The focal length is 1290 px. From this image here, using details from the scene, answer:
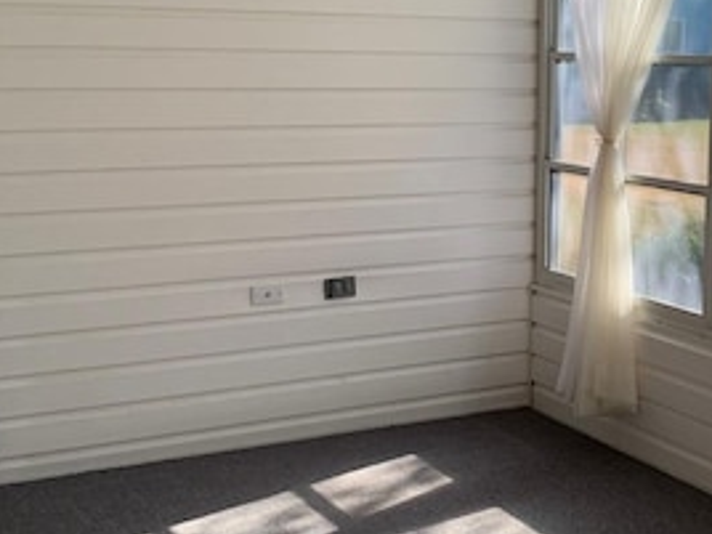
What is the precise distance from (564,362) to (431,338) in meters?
0.64

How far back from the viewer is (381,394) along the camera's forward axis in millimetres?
5290

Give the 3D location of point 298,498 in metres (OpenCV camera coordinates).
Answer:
(-0.19, 0.79, 4.49)

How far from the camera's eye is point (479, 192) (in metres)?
5.34

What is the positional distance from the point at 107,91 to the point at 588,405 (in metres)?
2.09

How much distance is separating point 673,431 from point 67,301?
2.22 m

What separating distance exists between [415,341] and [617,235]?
101 cm

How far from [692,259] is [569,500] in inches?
37.7

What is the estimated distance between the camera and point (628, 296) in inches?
187

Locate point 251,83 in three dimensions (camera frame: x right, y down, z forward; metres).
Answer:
(-0.39, -0.69, 4.88)

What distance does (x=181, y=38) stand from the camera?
474 centimetres

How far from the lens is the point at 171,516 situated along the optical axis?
435 cm

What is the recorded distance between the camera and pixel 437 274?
5.32 m

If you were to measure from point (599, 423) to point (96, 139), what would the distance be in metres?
2.18

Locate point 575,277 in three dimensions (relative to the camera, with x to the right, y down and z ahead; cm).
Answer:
(88, 4, 510)

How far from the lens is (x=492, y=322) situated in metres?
5.45

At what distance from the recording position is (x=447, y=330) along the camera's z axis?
5.37 metres

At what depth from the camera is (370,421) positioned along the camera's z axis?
17.3 ft
